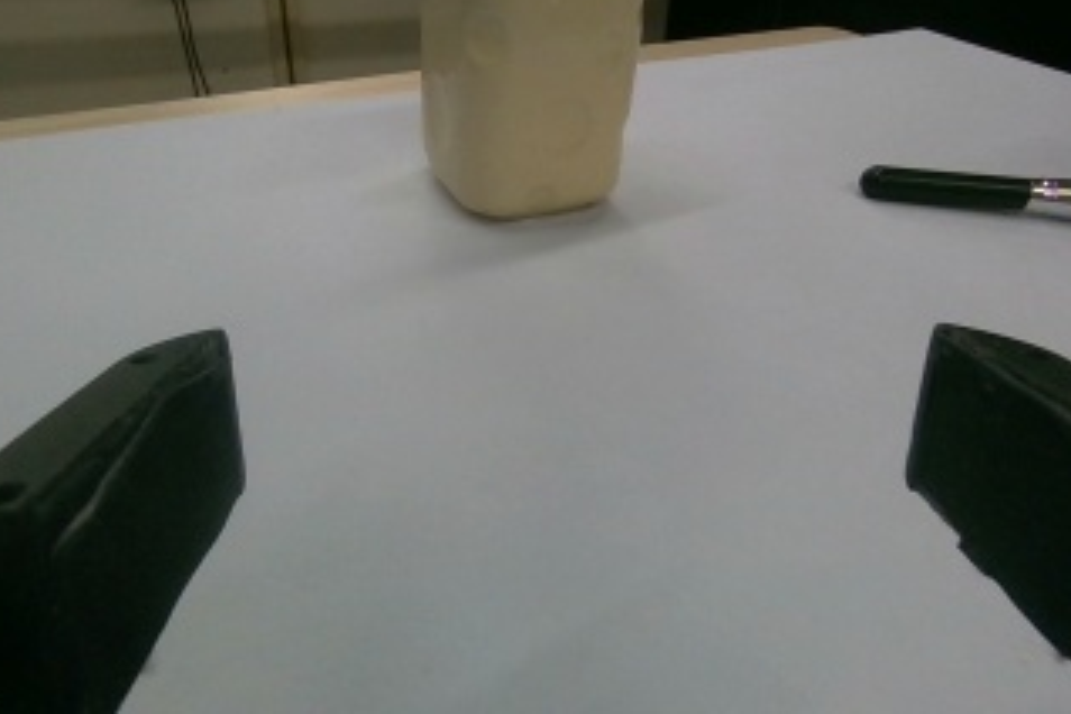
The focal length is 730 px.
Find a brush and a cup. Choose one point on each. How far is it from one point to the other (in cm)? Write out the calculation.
Brush: at (1035, 197), depth ≈ 36.3 cm
Cup: at (530, 69), depth ≈ 29.3 cm
Gap in the image plane ≈ 25.9 cm
Depth gap = 36.3 - 29.3 = 7.0 cm
Total distance = sqrt(gap in the image plane^2 + depth gap^2) = sqrt(25.9^2 + 7.0^2) = 26.8 cm
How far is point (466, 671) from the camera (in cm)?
16.7
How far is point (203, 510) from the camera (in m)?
0.082
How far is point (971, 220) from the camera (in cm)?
36.7
